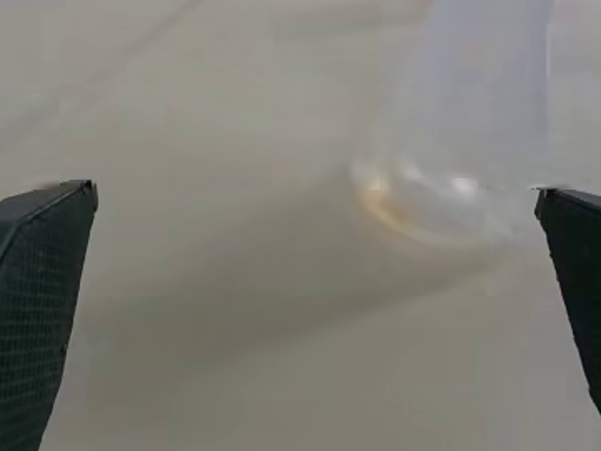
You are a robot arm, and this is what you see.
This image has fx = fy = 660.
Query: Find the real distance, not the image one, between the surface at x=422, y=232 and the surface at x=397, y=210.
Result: roughly 0.6 inches
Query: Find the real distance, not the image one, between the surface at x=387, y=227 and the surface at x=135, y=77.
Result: roughly 7.3 inches
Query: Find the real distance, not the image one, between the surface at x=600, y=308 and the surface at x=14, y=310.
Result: roughly 2.9 inches
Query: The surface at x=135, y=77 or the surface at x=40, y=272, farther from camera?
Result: the surface at x=135, y=77
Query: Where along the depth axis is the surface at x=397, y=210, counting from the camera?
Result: roughly 11.4 inches
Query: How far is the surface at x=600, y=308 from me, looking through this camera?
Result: roughly 3.5 inches
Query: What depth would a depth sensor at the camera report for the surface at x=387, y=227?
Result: roughly 11.3 inches
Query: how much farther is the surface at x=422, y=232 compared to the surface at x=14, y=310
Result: roughly 8.4 inches
